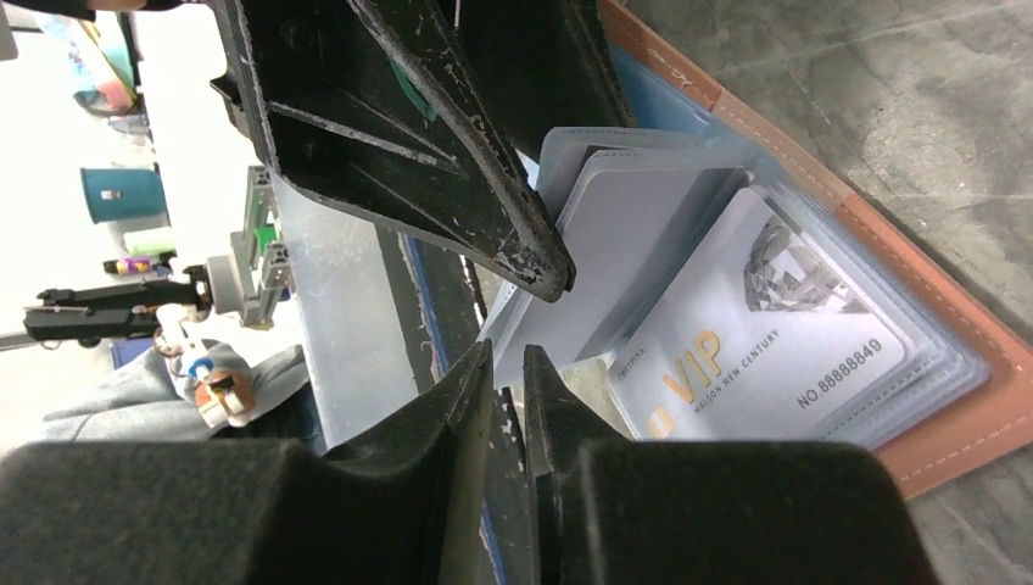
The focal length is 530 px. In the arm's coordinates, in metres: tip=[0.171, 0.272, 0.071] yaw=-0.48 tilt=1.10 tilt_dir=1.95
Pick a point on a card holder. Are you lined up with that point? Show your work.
Card holder: at (679, 100)
Going straight down, the gripper lands at: (624, 327)
Error right in the picture ≈ 0.006 m
Error up in the picture ≈ 0.071 m
Picture right, in the arm's axes = (cos(yaw), sin(yaw)) = (cos(-0.48), sin(-0.48)) = (0.887, -0.462)
Picture up, in the arm's axes = (-sin(yaw), cos(yaw)) = (0.462, 0.887)
Move = error right × picture right + error up × picture up = 0.006 × (0.887, -0.462) + 0.071 × (0.462, 0.887) = (0.038, 0.060) m
Target = tip + move = (0.171, 0.272) + (0.038, 0.060) = (0.209, 0.332) m
Length of the move = √(0.038² + 0.060²) = 0.071 m
Lined up (within 0.02 m)? 0.071 ≥ 0.02, so no
